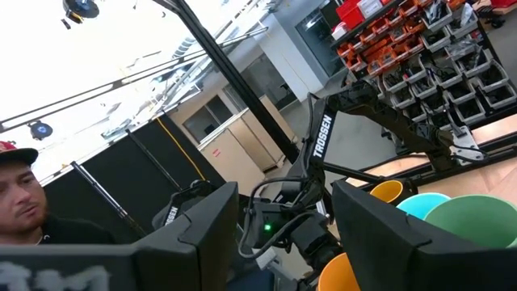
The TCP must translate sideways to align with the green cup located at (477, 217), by 23.0 cm to the right.
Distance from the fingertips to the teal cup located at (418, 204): 35.7 cm.
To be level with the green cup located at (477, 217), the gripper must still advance 14.6 cm.
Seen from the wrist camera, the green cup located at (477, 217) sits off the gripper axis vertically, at 11.8 cm down.
